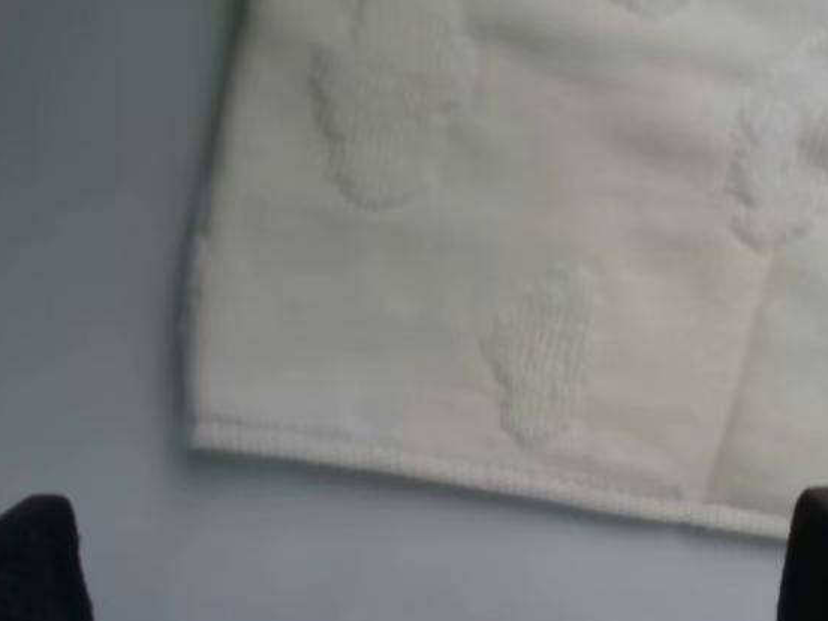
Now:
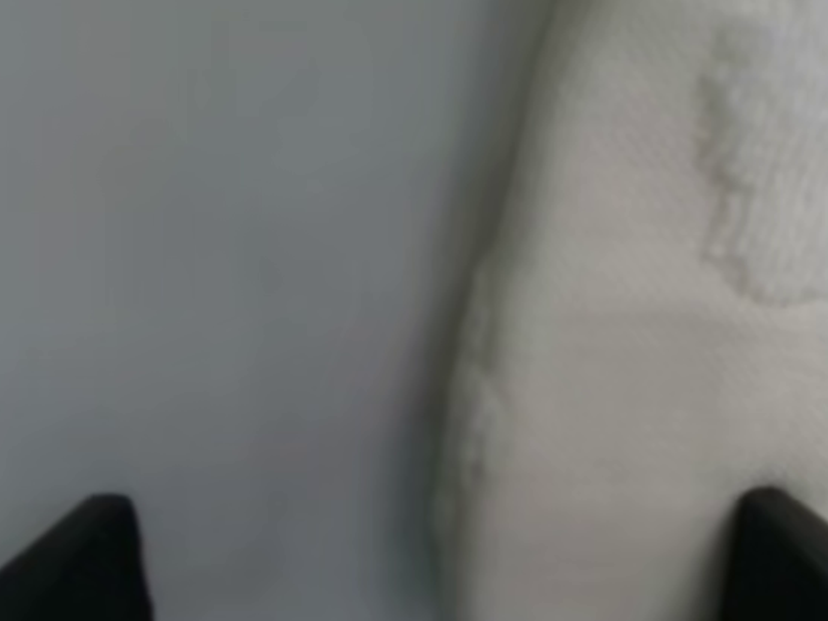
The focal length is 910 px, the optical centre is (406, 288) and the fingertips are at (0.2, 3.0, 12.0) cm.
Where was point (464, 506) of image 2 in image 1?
[192, 317]
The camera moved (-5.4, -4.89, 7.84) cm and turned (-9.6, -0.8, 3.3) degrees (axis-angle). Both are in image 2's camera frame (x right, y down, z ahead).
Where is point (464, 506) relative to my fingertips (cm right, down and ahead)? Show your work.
Match in image 1: (192, 317)
Lens distortion: small
With the camera's turn undone = (192, 317) rotated by (9.6, 0.8, -3.3) degrees = (201, 176)
Parallax in y = 176 − 506 = -330 px
Pixels from centre = 176 − 288 = -112 px
Depth = (focal length × move down − pixels from centre × move ahead) ÷ parallax = (910 × (-4.89) − (-112) × 7.84) ÷ (-330) = (-4449.9 − (-878.08)) ÷ (-330) = -3571.82 ÷ (-330) = 10.8 cm
Right of the camera = (x − centre x) × depth ÷ focal length = (464 − 406) × 10.8 ÷ 910 = 0.7 cm
Down from the camera = (y − centre y) × depth ÷ focal length = (506 − 288) × 10.8 ÷ 910 = 2.6 cm
Offset = (right, down, depth) − fingertips = (0.7, 2.6, 10.8) − (0.2, 3.0, 12.0) = (0.5, -0.4, -1.2) cm
If I closed now, would that point be between the fingertips? yes
